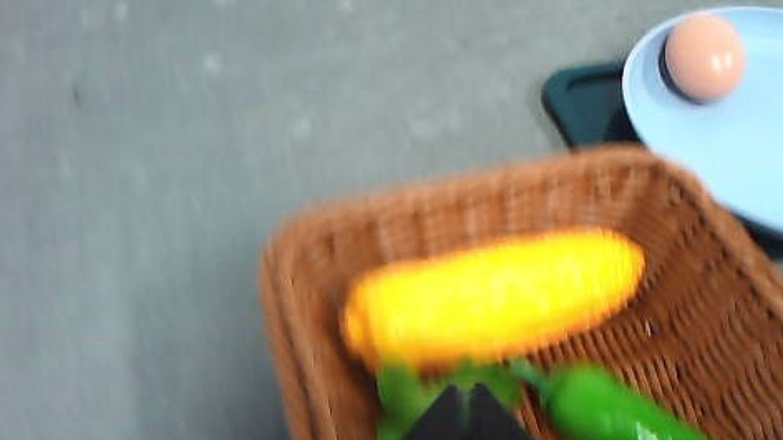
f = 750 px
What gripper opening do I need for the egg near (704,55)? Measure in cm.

Looks like 4.9 cm.

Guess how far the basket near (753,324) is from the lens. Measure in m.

The camera is 0.306 m from the basket near (753,324).

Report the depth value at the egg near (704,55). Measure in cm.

The egg near (704,55) sits about 45.0 cm away.

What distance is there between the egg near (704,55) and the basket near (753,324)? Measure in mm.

Roughly 203 mm.

